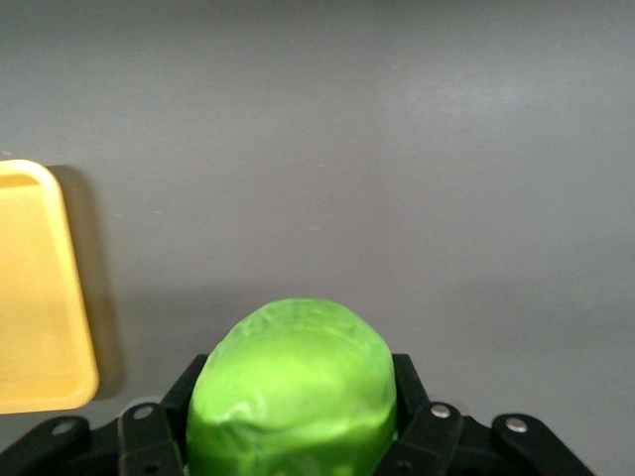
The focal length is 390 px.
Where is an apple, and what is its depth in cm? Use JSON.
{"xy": [293, 392], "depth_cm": 10.6}
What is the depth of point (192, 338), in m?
0.41
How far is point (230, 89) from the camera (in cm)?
37.6
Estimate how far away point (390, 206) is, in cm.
38.1
